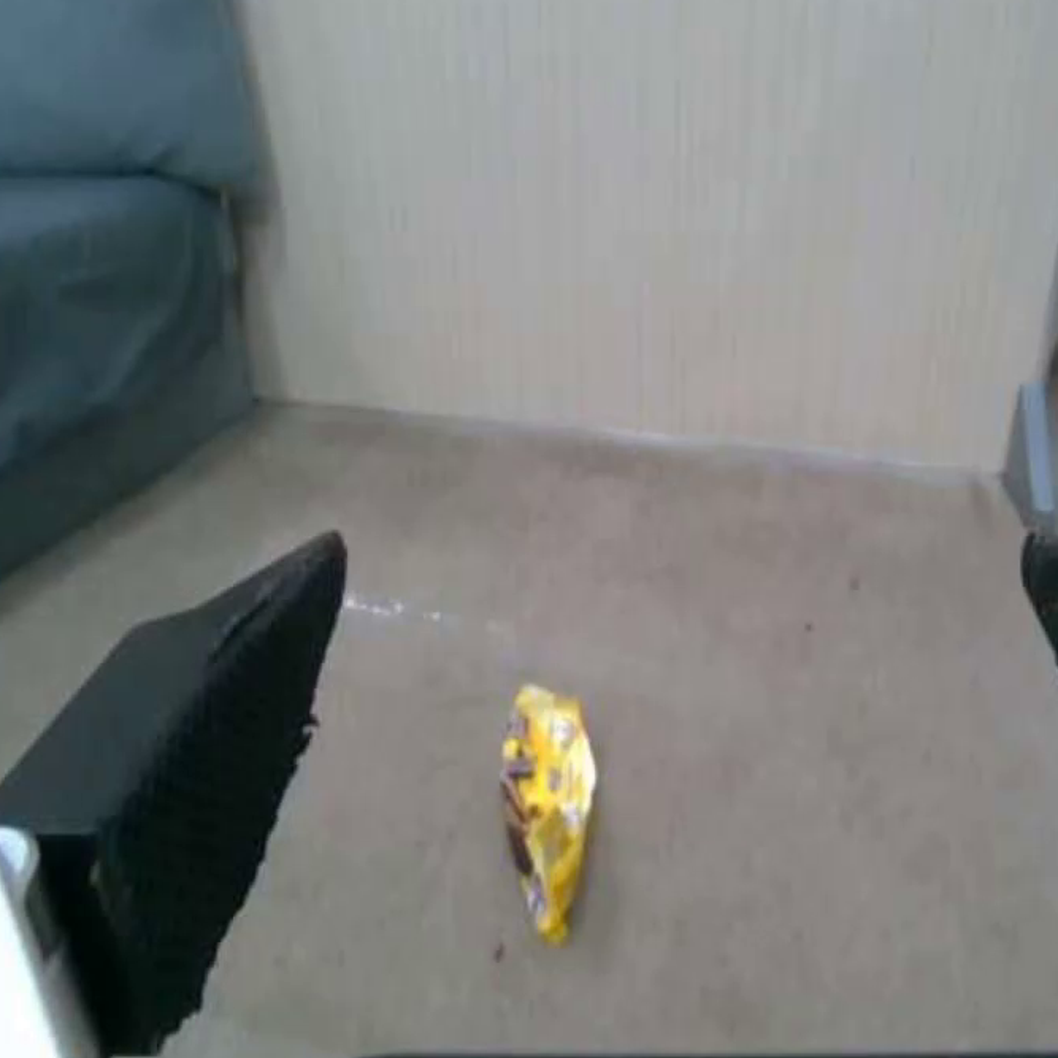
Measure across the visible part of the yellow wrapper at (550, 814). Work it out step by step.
Actual size ≈ 6.9 cm
Opposite edges: (505, 814), (589, 814)
Size in the image = 589 - 505 = 84 px
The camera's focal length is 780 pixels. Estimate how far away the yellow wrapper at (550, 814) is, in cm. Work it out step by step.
Depth = focal length · actual size / size in the image = 780 · 6.9 / 84 = 64.1 cm
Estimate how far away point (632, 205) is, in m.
1.091
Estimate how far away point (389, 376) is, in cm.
129.1
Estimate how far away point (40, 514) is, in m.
0.955
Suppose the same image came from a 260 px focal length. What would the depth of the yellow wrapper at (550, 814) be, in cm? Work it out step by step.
Depth = focal length · actual size / size in the image = 260 · 6.9 / 84 = 21.4 cm
